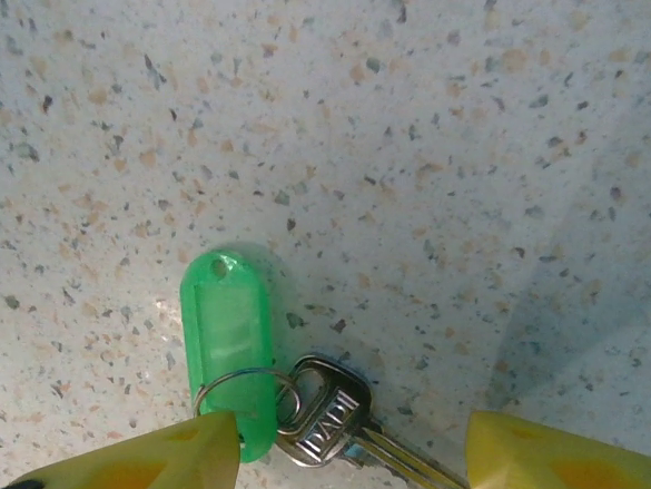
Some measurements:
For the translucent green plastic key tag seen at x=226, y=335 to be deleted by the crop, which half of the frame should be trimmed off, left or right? Left
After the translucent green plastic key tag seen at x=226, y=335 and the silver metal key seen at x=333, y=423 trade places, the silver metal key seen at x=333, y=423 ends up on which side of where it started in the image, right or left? Left
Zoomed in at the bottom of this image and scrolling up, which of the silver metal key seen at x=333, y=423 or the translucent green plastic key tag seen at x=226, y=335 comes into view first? The silver metal key
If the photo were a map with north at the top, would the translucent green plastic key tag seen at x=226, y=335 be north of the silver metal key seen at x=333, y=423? Yes
